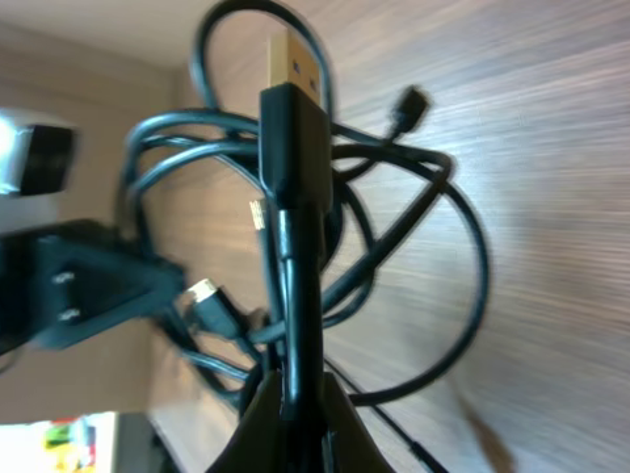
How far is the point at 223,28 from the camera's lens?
28.59 inches

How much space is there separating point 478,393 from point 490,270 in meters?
0.082

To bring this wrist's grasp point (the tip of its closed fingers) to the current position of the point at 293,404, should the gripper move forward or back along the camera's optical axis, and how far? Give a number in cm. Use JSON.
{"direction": "back", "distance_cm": 1.9}

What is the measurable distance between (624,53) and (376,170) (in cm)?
19.3

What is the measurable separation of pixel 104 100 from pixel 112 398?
0.656 m

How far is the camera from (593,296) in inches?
9.08

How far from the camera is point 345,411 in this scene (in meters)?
0.072

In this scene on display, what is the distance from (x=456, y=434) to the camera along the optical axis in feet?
0.968

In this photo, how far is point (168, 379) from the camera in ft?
2.864

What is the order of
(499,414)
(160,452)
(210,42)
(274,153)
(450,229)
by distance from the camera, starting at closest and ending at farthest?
(274,153)
(499,414)
(450,229)
(210,42)
(160,452)

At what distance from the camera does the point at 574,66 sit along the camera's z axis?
0.246 meters

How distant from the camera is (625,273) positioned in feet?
0.718

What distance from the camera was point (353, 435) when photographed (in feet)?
0.212

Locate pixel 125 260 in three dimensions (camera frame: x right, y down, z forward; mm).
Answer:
(-103, 13, 228)

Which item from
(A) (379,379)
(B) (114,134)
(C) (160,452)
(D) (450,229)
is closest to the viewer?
(D) (450,229)

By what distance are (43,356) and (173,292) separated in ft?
2.689

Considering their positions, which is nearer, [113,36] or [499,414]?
[499,414]

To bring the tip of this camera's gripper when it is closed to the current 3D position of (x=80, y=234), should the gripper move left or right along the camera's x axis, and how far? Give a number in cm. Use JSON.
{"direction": "left", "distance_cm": 13.0}

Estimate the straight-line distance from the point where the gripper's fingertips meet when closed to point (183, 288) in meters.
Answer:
0.156

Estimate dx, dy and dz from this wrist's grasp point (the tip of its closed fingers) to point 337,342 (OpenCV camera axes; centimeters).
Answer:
(2.4, 6.7, 31.4)

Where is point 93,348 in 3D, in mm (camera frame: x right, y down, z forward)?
(-481, 244, 909)

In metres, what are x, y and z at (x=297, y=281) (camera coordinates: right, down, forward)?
(-0.003, 0.008, 0.077)

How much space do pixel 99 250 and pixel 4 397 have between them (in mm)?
841

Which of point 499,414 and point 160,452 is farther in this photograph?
point 160,452

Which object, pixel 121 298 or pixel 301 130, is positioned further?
pixel 121 298

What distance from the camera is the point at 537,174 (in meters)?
0.260

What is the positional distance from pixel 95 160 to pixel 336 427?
0.972m
